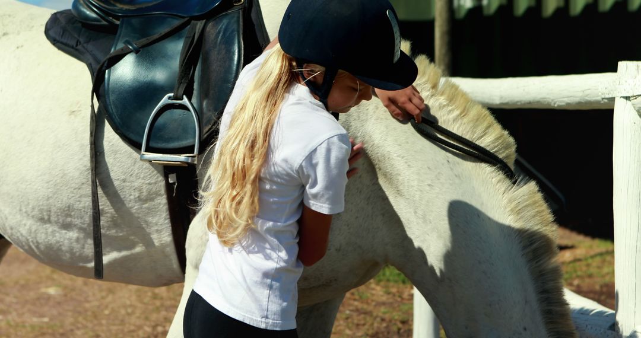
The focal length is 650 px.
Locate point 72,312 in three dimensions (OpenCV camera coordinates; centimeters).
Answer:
(-196, 113, 516)

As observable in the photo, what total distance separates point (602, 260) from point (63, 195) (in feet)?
16.2

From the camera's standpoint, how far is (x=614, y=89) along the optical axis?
7.09 ft

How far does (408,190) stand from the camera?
1959 mm

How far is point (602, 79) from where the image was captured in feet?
7.45

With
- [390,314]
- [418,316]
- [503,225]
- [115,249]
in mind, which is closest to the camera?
[503,225]

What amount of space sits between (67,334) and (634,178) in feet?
12.8

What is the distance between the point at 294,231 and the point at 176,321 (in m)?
0.66

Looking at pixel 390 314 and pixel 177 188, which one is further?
pixel 390 314

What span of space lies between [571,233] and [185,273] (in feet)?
18.6

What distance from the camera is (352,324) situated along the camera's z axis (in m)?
4.49

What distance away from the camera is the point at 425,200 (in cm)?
195

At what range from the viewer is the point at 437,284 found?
1.98 meters

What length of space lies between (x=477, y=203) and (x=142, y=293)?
14.2 ft

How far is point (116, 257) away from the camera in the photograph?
2.33 metres

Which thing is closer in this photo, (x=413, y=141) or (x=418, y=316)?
(x=413, y=141)

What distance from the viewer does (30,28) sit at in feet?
8.40

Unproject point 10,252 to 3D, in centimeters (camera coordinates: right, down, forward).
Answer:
(-357, 97, 752)

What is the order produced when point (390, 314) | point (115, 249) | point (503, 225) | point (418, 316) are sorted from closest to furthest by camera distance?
point (503, 225) → point (115, 249) → point (418, 316) → point (390, 314)

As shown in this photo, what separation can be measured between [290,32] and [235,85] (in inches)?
14.9

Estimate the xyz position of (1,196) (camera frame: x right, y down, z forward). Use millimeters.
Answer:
(-1188, 103, 2430)

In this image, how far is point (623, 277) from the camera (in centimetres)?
217
